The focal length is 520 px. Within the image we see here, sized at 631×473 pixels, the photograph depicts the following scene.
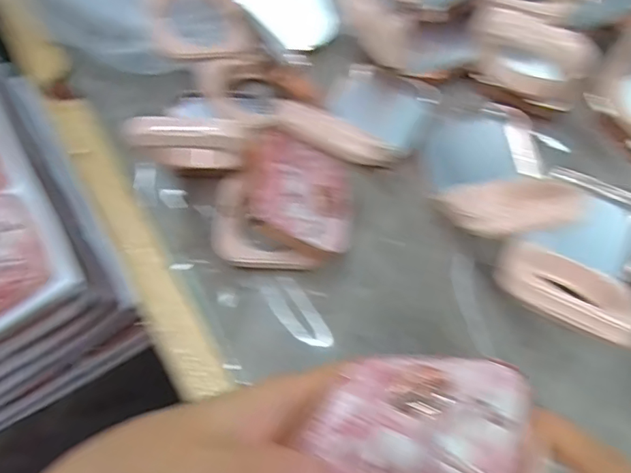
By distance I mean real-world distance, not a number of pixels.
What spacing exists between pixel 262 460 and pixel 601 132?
1.180 ft

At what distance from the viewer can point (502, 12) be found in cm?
34.4

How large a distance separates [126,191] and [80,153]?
4.6 cm

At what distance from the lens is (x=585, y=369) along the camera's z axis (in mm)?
334

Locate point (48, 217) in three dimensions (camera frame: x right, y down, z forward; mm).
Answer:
(-190, -14, 372)

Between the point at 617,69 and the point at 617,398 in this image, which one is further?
the point at 617,69

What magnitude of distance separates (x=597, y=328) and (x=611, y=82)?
215 mm

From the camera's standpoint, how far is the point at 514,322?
1.148 ft

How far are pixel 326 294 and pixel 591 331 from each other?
164mm

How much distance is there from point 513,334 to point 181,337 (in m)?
0.22

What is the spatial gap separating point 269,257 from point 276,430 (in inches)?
6.98

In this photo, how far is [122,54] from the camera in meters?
0.43

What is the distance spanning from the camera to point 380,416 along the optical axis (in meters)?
0.19

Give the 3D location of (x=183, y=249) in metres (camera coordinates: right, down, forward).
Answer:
(-0.096, 0.010, 0.378)

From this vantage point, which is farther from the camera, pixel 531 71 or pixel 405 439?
pixel 531 71

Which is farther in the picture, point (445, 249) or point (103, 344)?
point (103, 344)

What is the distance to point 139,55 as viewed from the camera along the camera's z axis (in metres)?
0.43

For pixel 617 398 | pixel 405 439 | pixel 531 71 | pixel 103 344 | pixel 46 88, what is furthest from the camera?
pixel 103 344

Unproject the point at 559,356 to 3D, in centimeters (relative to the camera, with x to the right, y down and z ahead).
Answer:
(15.9, 7.8, 33.9)

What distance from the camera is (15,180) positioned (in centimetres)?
37.4

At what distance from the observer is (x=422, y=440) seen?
17.7 cm

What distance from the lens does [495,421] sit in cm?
17.4

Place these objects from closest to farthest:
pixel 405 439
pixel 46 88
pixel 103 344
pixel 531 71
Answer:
pixel 405 439 < pixel 531 71 < pixel 46 88 < pixel 103 344
